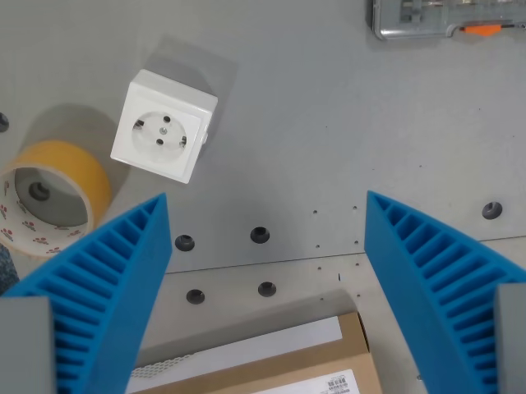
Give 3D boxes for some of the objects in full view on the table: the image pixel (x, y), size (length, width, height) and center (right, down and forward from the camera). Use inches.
white power socket: [163, 124], [2.5, 2.4, 1.9], [-3.0, -2.2, 15.3] in

